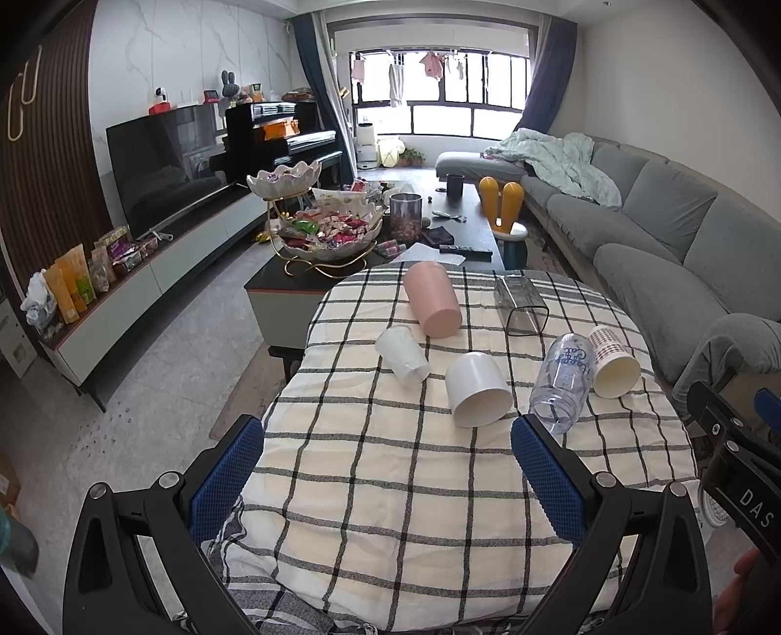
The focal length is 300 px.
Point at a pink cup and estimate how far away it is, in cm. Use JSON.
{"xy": [432, 298], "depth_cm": 41.2}
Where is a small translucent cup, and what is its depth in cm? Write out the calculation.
Location: (403, 354)
Opposite edges: (385, 329), (420, 383)
Span in the image = √((420 − 385)² + (383 − 329)²) = 64 px
Real span ≈ 8.2 cm
Distance from the camera = focal length × real span ÷ span in the image = 300 × 8.2 ÷ 64 = 38.4 cm
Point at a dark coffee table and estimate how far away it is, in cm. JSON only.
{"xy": [481, 230], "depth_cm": 99.6}
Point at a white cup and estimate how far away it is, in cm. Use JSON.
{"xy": [476, 389], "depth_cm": 28.4}
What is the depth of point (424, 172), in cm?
377.5
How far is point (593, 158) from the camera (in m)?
1.76
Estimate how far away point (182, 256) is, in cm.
131.5
